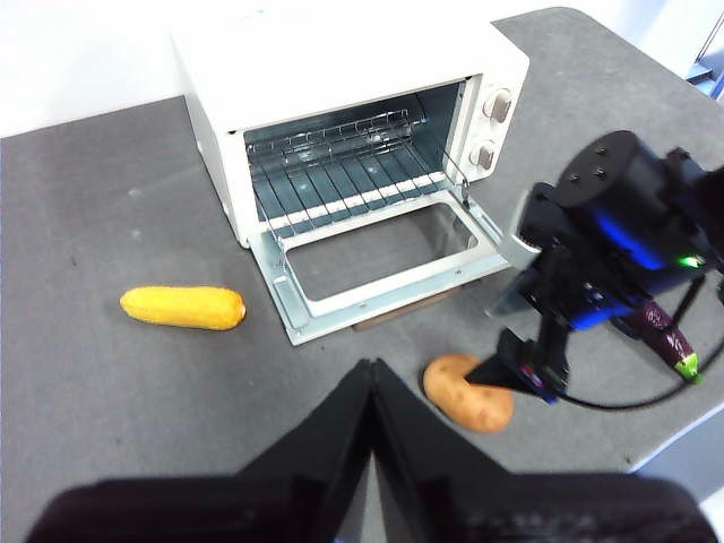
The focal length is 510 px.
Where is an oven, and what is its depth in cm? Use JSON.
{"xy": [341, 68], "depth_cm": 53.2}
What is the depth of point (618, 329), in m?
0.607
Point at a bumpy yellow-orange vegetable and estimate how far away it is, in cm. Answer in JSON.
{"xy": [182, 307], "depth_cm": 54.6}
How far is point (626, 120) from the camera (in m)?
0.844
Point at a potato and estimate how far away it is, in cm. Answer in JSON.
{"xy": [466, 391], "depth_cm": 51.0}
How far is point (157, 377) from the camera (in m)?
0.537
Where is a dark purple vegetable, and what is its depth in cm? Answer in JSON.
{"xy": [670, 341], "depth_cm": 57.0}
